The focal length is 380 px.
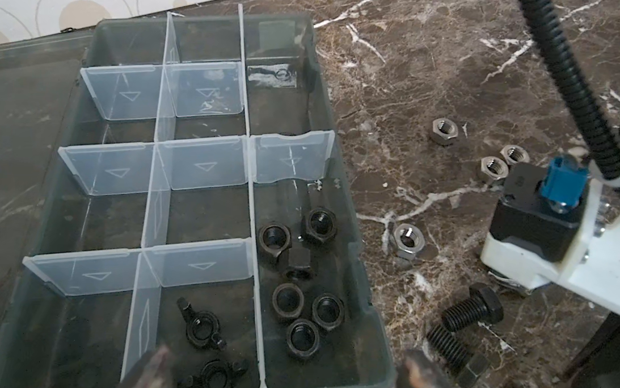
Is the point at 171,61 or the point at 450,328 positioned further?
the point at 171,61

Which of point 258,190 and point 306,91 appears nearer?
point 258,190

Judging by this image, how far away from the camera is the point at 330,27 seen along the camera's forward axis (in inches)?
16.63

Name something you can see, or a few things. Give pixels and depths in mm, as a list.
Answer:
- dividers (202,169): 279 mm

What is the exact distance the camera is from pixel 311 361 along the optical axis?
0.246 m

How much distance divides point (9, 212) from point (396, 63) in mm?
369

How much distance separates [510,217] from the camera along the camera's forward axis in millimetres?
180

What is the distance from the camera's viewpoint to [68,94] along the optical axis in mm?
337

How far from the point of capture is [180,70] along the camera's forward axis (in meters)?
0.290

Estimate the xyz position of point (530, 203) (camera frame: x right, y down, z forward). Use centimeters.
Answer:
(9.6, 0.3, 17.7)

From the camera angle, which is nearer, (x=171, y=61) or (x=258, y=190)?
(x=258, y=190)

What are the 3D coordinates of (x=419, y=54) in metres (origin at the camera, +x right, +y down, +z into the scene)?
(0.117, -0.142, 0.410)

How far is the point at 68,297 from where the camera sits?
0.245 metres

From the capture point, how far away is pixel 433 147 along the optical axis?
34.6 cm

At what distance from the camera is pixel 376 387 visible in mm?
199

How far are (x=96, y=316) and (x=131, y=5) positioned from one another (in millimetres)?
350

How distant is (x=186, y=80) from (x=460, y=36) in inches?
12.34

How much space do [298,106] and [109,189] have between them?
0.574 ft
